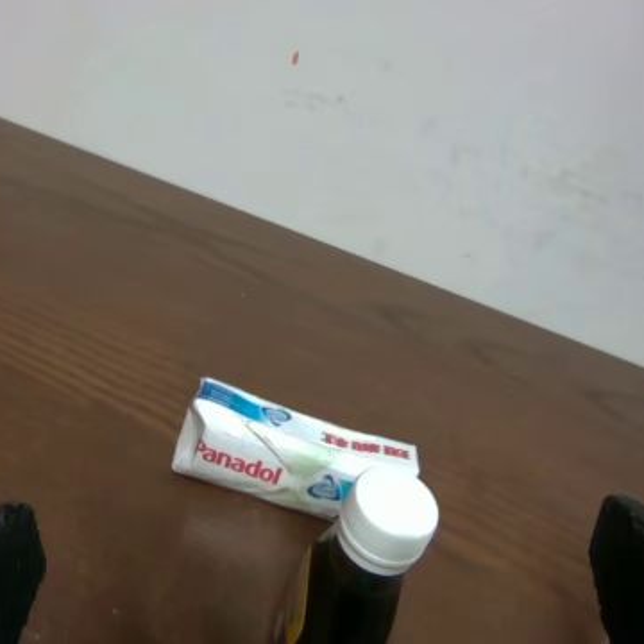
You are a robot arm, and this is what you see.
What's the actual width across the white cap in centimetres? My estimate is 2.8 centimetres.
